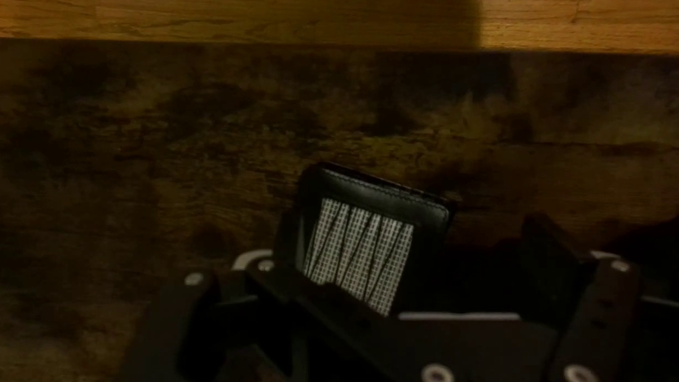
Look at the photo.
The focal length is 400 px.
- the spot at pixel x=58, y=71 z-depth (inches): 10.1
- the spot at pixel x=27, y=255 z-depth (inches): 11.7
- the wood floor near x=313, y=17 z-depth (inches): 9.1
- the spot at pixel x=59, y=233 z-depth (inches): 11.4
- the spot at pixel x=395, y=252 z-depth (inches): 9.6
- the spot at pixel x=78, y=143 z-depth (inches): 10.5
- measured depth of the spot at pixel x=397, y=164 (inches): 9.8
- depth reading for the spot at pixel x=449, y=107 (inches): 9.3
